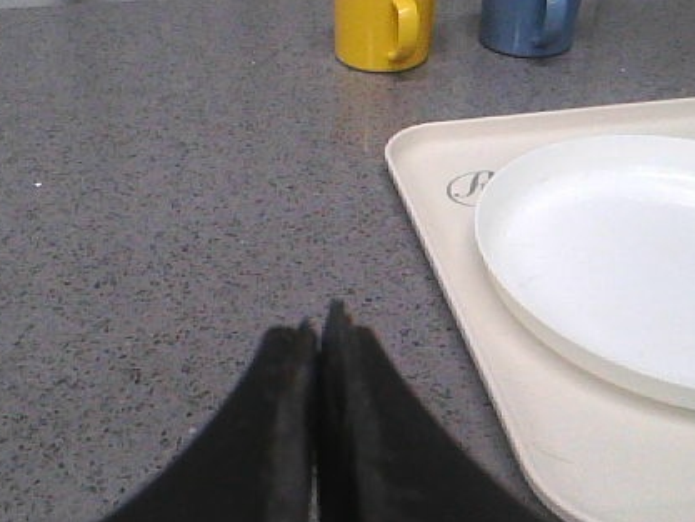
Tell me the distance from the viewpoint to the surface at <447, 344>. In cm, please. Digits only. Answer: 34.8
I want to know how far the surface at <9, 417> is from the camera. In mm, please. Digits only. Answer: 313
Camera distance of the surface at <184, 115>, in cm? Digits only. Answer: 51.2
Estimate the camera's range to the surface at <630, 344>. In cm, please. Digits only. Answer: 34.6
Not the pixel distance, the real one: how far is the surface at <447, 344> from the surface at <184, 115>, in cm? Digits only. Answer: 25.3
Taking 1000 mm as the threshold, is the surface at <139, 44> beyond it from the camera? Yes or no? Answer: No
